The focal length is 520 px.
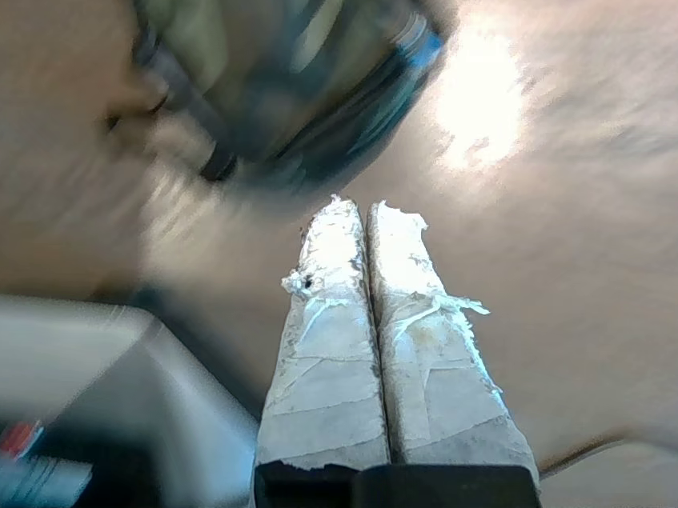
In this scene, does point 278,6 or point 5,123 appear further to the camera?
point 5,123

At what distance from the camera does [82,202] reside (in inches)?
27.44

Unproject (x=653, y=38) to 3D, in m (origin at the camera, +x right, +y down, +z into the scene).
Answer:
(0.353, -0.242, 0.597)

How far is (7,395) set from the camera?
0.445 m

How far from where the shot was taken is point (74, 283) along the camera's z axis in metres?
0.705

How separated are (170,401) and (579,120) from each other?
1.747 feet

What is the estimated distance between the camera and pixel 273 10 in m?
0.482

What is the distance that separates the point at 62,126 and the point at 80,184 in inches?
3.32

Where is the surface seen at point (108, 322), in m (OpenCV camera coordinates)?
(-0.190, 0.056, 0.420)

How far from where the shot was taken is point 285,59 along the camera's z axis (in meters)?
0.485

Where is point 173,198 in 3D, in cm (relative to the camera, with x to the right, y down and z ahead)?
(-22.0, -7.4, 67.9)

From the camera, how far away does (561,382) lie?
629 mm

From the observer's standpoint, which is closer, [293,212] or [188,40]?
[188,40]

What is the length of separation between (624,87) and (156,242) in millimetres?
600

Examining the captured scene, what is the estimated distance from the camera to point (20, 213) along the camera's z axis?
0.712 meters

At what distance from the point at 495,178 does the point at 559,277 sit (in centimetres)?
13.9

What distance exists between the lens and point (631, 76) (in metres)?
0.601

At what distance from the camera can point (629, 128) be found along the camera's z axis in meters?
0.603

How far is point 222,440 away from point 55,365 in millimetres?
157

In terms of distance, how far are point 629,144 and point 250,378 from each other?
1.751 feet

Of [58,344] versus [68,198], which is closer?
[58,344]
